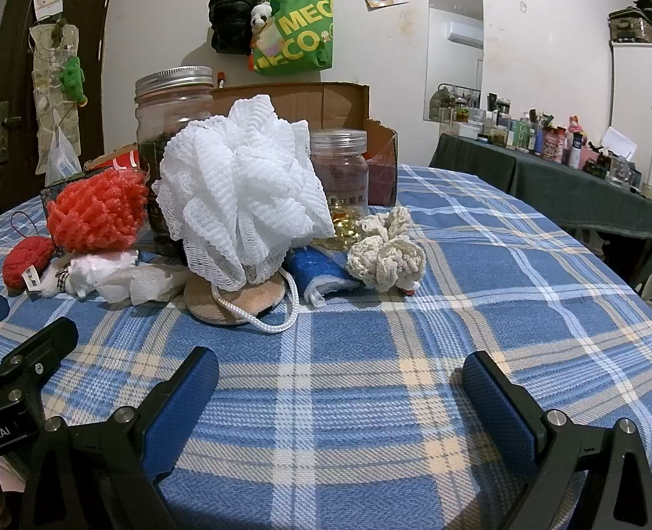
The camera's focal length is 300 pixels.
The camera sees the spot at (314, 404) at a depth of 0.095 m.
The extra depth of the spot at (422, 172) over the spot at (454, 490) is 0.387 m.
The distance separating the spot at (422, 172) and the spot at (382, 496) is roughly 0.464 m.
